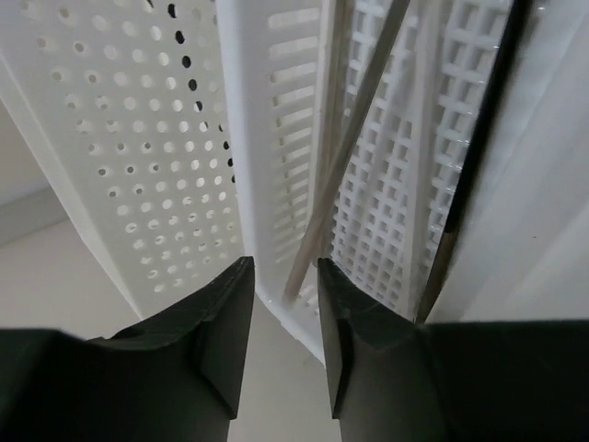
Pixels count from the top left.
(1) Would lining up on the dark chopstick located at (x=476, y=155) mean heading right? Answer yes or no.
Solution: Yes.
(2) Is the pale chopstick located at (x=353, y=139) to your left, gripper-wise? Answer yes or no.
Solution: No.
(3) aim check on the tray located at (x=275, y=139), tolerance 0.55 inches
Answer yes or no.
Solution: No.
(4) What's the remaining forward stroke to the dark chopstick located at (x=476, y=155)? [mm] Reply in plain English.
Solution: The fingertips would draw level with the dark chopstick located at (x=476, y=155) after a forward move of 6 millimeters.
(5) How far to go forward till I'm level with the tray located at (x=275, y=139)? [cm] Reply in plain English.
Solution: To be level with the tray located at (x=275, y=139), the gripper must still advance 4.2 centimeters.
